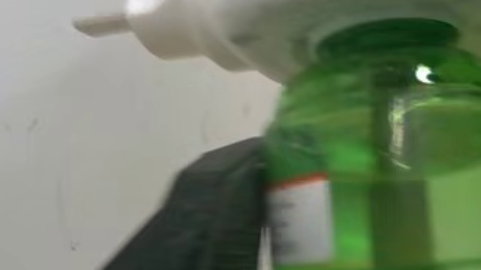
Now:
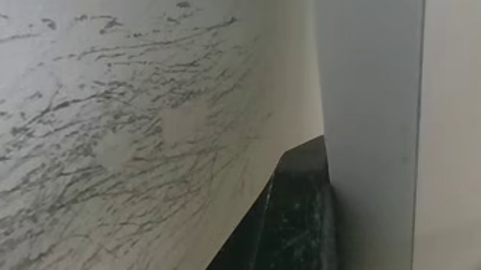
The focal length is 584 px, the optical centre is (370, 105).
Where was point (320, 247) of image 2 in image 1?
on the gripper
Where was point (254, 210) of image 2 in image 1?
on the gripper
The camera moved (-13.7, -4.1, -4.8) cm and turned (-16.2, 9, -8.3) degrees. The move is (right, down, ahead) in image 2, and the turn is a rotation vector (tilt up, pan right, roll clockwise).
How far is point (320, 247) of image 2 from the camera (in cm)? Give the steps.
In image 1: it moves with the camera, so can't triangulate
Estimated depth ≈ 6.5 cm
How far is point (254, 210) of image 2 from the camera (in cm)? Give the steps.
In image 1: it moves with the camera, so can't triangulate
Estimated depth ≈ 7.3 cm
